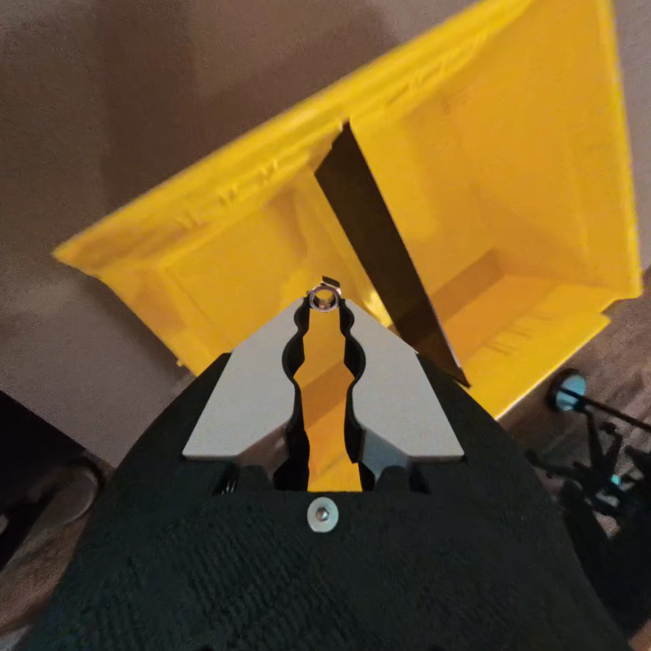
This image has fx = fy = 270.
<question>Which is farther from the spot the photo was taken from, the point at column 125, row 245 or the point at column 337, row 156?</question>
<answer>point at column 337, row 156</answer>
<question>The point at column 556, row 478 or the point at column 118, row 72, which one's closer?</question>
<answer>point at column 118, row 72</answer>
<question>Which one is more in the foreground, the point at column 578, row 68 or the point at column 497, row 431?</question>
<answer>point at column 497, row 431</answer>
<question>Depth to the point at column 286, row 35, please. Give it in centimeters. Just the number.</question>
<answer>18.9</answer>
